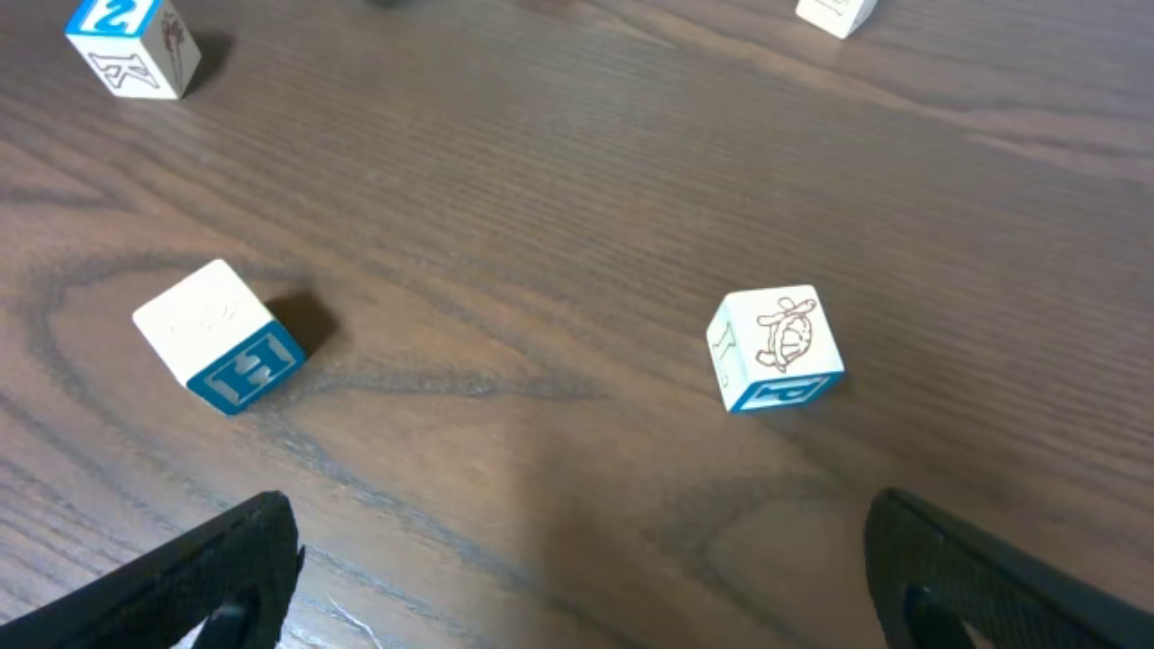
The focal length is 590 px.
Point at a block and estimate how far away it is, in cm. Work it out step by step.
Position in the image: (229, 352)
Endpoints: (178, 283), (261, 394)
Span in the image = sqrt((261 - 178)^2 + (394 - 283)^2) = 139 px
True span: about 4.1 cm
Distance = focal length * true span / span in the image = 590 * 4.1 / 139 = 17.4 cm
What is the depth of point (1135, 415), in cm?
20.0
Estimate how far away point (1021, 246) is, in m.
0.232
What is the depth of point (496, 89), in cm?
26.0
